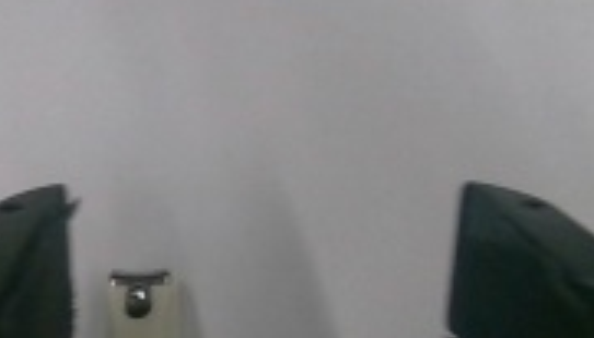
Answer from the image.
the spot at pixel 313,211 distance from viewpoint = 14.1 cm
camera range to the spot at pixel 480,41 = 15.8 cm
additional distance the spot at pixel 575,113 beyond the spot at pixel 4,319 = 8.8 cm
